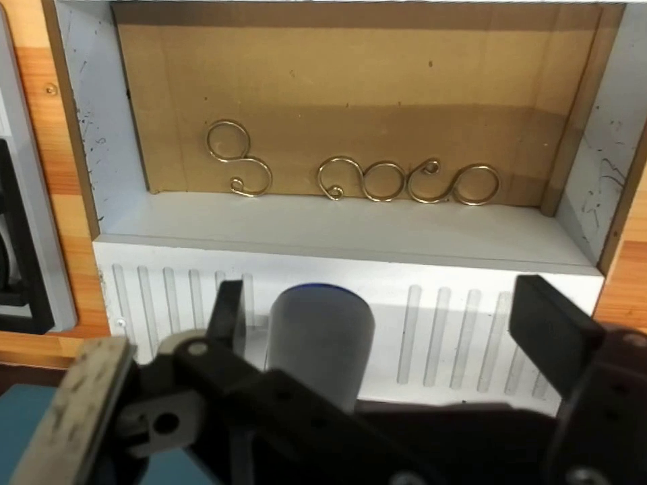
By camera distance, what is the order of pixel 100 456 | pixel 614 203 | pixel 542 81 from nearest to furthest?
pixel 100 456, pixel 614 203, pixel 542 81

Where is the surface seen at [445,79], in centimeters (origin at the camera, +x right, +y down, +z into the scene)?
(8.6, -11.6, 35.6)

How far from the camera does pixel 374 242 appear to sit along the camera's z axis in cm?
34.9

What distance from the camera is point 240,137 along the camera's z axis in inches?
15.56

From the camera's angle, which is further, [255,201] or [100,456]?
[255,201]

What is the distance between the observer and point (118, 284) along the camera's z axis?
0.361 metres

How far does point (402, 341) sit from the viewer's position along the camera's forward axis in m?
0.350

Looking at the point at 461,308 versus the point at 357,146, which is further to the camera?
the point at 357,146

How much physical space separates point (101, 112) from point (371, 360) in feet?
0.875

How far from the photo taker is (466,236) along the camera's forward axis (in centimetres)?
35.6

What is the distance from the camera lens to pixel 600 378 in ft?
0.317

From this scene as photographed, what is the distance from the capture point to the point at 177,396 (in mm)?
108

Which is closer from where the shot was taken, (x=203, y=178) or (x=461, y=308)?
(x=461, y=308)

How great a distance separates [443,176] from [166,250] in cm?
21.7

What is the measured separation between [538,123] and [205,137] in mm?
251

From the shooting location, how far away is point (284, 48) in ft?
1.174

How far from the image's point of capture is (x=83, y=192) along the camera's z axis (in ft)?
1.107

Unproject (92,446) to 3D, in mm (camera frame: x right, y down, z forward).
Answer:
(-39, 34, 81)

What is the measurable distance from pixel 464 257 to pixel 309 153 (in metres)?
0.147

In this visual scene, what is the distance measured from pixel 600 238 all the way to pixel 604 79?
0.100m

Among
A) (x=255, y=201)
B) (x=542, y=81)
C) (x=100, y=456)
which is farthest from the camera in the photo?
(x=255, y=201)

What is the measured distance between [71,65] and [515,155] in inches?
12.45

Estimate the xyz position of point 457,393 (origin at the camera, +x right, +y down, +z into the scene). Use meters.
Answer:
(0.097, 0.109, 0.364)
